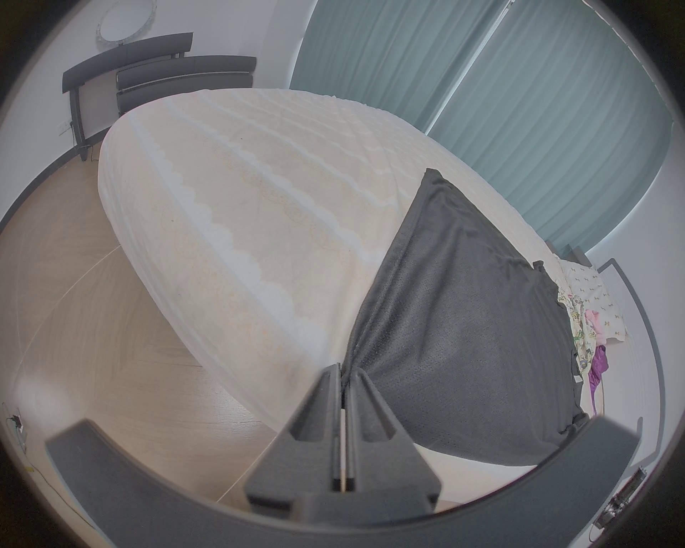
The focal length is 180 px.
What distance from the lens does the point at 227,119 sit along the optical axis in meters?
0.20

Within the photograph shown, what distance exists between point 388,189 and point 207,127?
10.14 inches

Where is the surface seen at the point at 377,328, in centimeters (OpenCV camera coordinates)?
(2.1, 3.2, 10.6)

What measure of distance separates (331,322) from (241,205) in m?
0.11

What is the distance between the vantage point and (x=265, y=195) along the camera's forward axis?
0.14 metres

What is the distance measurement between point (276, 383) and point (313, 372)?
0.02 m

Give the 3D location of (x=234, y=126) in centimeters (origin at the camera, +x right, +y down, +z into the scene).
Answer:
(-15.0, -20.6, 19.2)

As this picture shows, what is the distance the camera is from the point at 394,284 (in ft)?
0.42

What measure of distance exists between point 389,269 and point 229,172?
0.532 feet

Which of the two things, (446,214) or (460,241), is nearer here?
(460,241)

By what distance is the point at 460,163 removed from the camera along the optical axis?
31.08 inches

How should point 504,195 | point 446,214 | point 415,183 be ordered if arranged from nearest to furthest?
point 446,214, point 415,183, point 504,195

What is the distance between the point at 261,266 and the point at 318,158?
6.84 inches

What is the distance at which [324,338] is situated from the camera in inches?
3.87

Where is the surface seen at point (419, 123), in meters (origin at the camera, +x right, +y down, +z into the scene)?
(0.634, -1.228, 1.180)

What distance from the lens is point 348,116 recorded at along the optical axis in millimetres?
431

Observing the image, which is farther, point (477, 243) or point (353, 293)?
point (477, 243)

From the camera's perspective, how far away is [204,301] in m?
0.09

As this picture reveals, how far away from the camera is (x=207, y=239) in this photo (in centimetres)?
10.3

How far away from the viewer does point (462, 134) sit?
3.477ft

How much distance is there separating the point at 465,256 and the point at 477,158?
157.9 cm

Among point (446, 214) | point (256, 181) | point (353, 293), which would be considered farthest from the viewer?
point (446, 214)
